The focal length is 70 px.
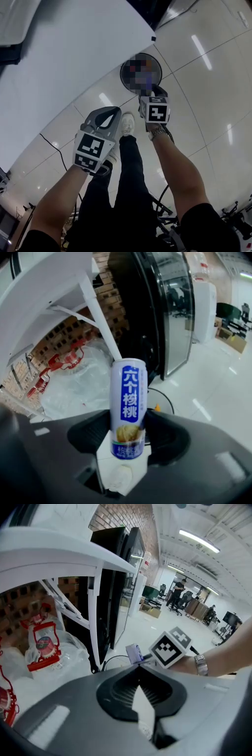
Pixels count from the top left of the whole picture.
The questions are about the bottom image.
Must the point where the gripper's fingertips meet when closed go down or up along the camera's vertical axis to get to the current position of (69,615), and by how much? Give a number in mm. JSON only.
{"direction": "up", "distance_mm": 127}

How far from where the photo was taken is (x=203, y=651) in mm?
1199

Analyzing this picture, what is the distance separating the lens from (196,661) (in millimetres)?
114

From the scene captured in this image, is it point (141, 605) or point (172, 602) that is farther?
point (172, 602)

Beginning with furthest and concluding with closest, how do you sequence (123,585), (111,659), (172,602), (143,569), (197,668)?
(172,602) → (143,569) → (111,659) → (123,585) → (197,668)

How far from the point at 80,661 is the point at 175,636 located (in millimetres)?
336

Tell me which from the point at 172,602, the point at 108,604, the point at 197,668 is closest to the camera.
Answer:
the point at 197,668

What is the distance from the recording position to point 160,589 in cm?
428.8

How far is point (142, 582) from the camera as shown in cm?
114.4

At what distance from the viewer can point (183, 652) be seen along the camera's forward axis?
0.369ft

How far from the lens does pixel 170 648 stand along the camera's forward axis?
0.13 meters

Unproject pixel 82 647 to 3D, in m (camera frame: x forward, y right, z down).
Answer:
(0.303, -0.190, 0.075)

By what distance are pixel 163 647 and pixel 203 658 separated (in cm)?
10.0

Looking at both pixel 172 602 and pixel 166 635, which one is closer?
pixel 166 635

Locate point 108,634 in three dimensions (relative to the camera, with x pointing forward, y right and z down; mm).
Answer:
(713, -168, 45)

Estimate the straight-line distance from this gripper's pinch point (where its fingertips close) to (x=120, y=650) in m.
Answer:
0.78

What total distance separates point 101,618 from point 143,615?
135.8cm

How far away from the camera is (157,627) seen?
4.951 ft

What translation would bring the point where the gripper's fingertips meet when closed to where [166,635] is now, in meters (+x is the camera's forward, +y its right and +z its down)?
(0.030, 0.059, -0.040)

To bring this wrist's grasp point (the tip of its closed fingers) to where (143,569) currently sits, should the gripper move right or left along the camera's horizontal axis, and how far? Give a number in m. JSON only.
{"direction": "right", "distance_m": 0.246}

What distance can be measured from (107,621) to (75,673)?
45.5 cm

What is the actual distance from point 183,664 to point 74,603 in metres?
0.89

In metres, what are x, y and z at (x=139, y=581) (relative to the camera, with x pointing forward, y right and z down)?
(1.151, 0.218, -0.856)

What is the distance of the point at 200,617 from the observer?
2.81 m

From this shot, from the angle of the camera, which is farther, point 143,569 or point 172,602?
point 172,602

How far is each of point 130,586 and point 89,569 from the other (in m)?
0.48

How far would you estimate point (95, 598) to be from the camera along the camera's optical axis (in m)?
0.25
